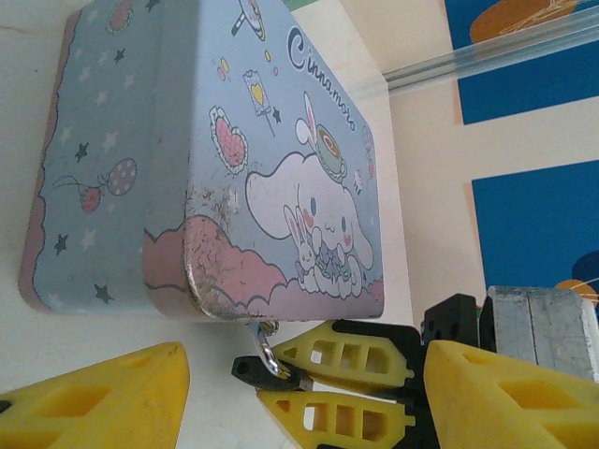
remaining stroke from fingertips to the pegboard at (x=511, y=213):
can't see any pegboard
pixel of the light-blue cartoon tin:
(x=281, y=159)
